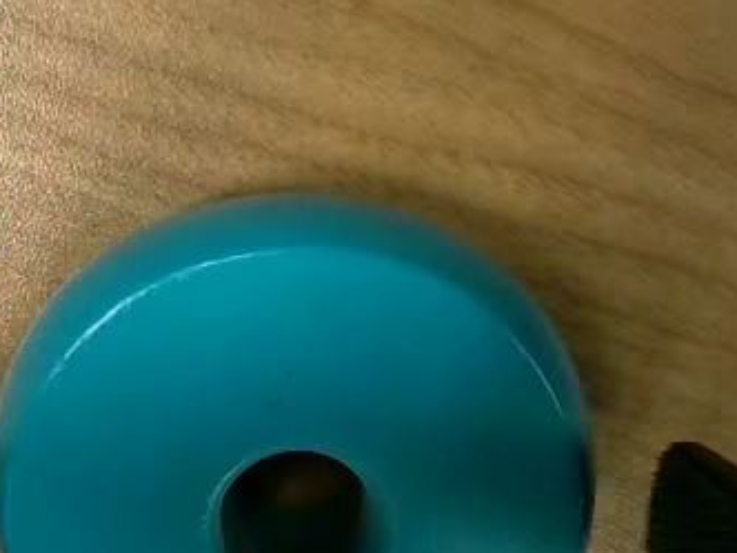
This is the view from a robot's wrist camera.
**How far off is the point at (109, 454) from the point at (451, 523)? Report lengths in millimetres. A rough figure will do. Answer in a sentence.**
Between the point at (451, 523) and the point at (109, 454), the distance is 33 mm.

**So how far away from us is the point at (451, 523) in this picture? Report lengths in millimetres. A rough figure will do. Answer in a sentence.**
From the lens, the point at (451, 523) is about 88 mm away.

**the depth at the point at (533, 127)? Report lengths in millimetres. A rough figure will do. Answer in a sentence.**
Judging by eye, the point at (533, 127) is 97 mm from the camera.

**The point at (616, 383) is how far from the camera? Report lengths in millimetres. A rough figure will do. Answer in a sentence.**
Measured from the camera, the point at (616, 383) is 107 mm away.

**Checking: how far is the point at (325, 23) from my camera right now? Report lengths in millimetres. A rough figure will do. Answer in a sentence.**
From where the picture was taken, the point at (325, 23) is about 91 mm away.

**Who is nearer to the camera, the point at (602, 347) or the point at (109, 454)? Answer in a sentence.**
Depth-wise, of the point at (602, 347) and the point at (109, 454), the nearer is the point at (109, 454).

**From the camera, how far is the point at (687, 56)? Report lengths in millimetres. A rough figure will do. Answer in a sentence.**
The estimated depth of the point at (687, 56) from the camera is 97 mm.

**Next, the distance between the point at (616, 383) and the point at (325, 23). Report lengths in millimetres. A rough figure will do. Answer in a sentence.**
Between the point at (616, 383) and the point at (325, 23), the distance is 54 mm.

